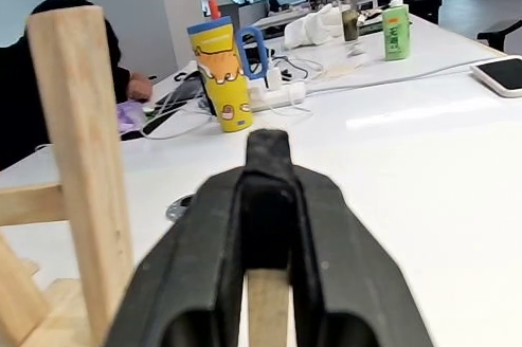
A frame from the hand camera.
Q1. What's the end-to-end length of the yellow cup? Use m. Number only.
A1. 0.204

Q2. What's the depth to the stick? Use m. Number only.
A2. 0.087

Q3. the yellow cup how wide
Use m. Number only.
A3. 0.074

Q4. Please estimate how far the phone at (516, 75) lies from the yellow cup at (221, 71). Use m. Number only.
A4. 0.486

